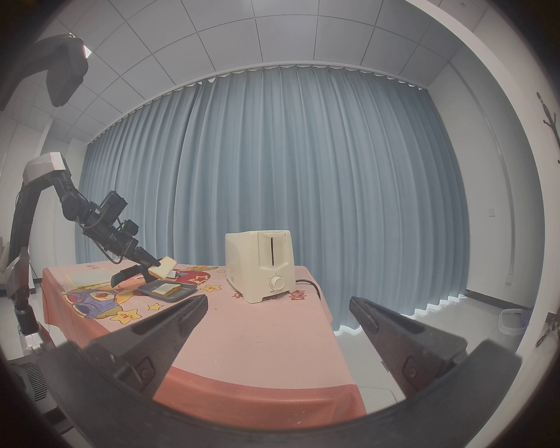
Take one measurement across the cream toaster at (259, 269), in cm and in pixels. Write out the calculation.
Physical span ~ 15.1 cm
Opposite edges: (256, 231), (263, 298)
Span in pixels = sqrt((263 - 256)**2 + (298 - 231)**2) = 67 px
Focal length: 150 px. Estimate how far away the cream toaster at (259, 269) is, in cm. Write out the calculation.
Distance from the camera = focal length * physical span / span in pixels = 150 * 15.1 / 67 = 33.8 cm
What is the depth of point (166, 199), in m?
1.259
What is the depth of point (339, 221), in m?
1.163
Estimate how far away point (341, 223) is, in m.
1.167
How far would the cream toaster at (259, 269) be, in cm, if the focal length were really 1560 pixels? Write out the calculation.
Distance from the camera = focal length * physical span / span in pixels = 1560 * 15.1 / 67 = 351.6 cm
